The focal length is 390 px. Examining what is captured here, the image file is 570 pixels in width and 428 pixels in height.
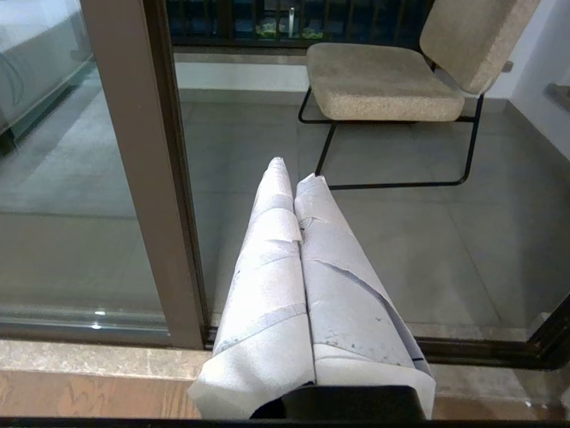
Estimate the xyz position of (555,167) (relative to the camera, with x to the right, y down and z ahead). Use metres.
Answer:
(1.193, -0.205, 1.776)

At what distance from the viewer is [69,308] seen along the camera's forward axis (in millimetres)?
1099

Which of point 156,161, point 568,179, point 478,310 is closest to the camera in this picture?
point 156,161

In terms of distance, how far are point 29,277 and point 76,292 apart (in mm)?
201

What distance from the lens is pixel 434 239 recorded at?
1442 millimetres

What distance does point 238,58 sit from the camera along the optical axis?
6.778 feet

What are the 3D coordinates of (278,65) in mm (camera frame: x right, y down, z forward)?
(-40, -801, 2112)

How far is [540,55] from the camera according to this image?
1.958m

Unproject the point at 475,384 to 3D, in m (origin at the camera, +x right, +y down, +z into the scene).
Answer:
(0.498, 0.449, 1.031)

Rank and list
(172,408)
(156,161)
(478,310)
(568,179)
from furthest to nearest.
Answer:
(568,179), (478,310), (172,408), (156,161)

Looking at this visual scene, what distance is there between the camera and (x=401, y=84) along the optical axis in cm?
153.0

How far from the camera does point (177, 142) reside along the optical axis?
0.672 meters

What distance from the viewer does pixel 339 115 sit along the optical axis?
4.708ft

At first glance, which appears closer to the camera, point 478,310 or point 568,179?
point 478,310

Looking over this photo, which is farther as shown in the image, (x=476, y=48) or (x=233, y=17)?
(x=233, y=17)

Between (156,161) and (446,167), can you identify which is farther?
(446,167)

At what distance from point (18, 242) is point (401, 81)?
1.514m

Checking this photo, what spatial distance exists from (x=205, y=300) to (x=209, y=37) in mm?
1678

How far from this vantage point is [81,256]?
122.5cm

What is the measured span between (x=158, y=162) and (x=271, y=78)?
1.652 m

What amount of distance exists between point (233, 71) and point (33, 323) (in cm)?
160.8

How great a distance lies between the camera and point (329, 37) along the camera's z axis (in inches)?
84.28

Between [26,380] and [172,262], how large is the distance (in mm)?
544
